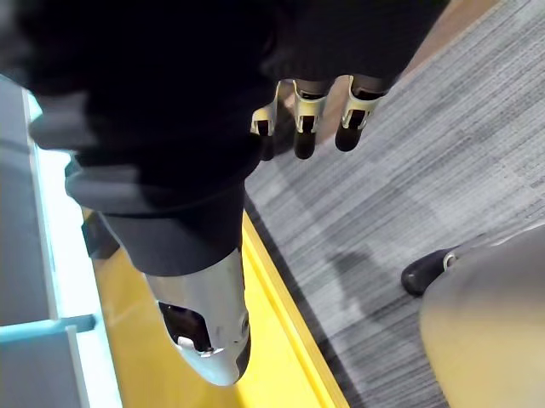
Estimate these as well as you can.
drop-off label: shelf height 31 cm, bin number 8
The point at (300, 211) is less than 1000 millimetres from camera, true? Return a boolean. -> true
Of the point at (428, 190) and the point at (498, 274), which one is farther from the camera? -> the point at (428, 190)
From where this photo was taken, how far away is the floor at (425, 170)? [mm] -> 554 millimetres
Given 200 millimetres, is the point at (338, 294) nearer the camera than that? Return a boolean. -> false
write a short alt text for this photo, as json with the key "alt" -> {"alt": "close-up of a black and silver robotic hand with a yellow surface and grey patterned floor in the background"}
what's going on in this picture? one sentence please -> a black robotic hand with metallic finger parts is seen up close, with a bright yellow surface and a grey streaky floor behind it.
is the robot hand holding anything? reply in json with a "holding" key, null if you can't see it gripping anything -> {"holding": null}
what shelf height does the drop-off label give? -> 31 cm
